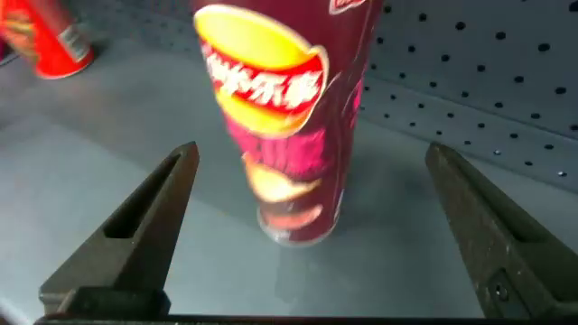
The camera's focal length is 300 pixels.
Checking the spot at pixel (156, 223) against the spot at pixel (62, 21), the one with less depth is the spot at pixel (156, 223).
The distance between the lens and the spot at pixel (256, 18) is 8 cm.
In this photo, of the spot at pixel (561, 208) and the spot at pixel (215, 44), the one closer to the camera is the spot at pixel (215, 44).
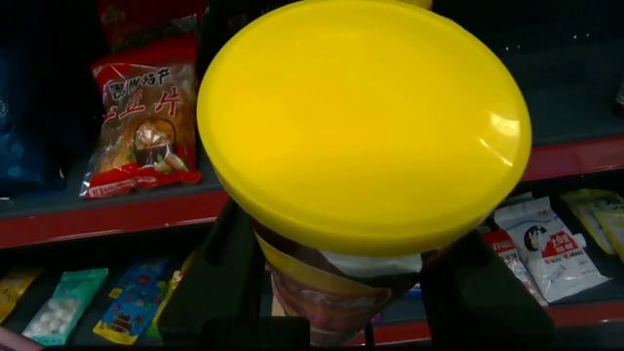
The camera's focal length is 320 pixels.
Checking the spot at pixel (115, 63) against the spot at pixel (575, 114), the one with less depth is the spot at pixel (575, 114).
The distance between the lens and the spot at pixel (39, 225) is 43 cm.
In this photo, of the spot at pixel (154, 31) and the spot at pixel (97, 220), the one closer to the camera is the spot at pixel (97, 220).
